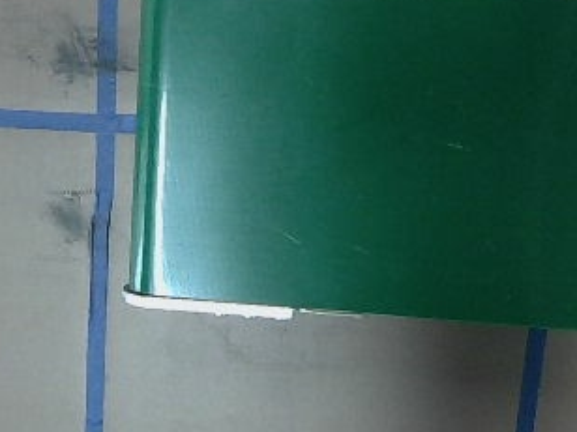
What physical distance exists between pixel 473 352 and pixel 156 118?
221 millimetres

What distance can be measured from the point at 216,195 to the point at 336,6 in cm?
10.0

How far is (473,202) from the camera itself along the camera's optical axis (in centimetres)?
39.2

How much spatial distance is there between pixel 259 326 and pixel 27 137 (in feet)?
0.54

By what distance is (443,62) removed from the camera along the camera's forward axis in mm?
379

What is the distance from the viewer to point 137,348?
0.49 metres

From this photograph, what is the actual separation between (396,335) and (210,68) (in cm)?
18.9

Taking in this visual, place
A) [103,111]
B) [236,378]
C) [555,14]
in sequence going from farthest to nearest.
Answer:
[236,378], [103,111], [555,14]

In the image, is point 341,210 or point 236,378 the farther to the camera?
point 236,378

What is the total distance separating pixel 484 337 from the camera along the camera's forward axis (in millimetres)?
480

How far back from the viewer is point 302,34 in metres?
0.38

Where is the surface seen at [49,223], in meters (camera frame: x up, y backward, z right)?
(-0.004, -0.472, -0.131)

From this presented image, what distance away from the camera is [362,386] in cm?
48.7

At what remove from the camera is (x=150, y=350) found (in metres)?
0.49

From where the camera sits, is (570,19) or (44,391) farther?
(44,391)

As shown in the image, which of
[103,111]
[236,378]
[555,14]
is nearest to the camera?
[555,14]

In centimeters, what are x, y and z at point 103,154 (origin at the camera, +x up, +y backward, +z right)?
(3.3, -46.3, -9.9)

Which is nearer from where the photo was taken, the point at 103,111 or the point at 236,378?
the point at 103,111

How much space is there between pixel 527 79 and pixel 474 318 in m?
0.11

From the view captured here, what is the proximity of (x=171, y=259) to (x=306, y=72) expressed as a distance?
0.346ft

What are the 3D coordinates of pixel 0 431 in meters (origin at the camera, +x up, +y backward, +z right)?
(-0.124, -0.499, -0.165)

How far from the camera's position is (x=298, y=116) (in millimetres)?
385

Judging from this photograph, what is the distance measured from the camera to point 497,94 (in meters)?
0.38
